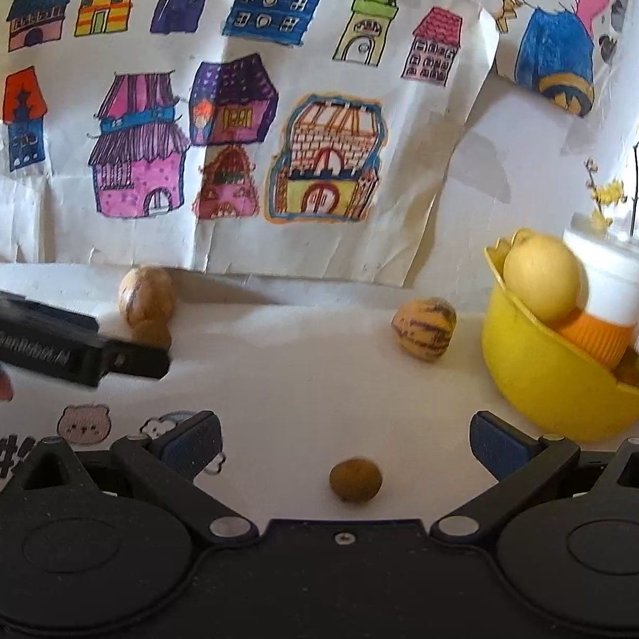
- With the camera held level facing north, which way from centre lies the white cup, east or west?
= east
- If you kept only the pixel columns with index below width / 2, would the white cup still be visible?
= no
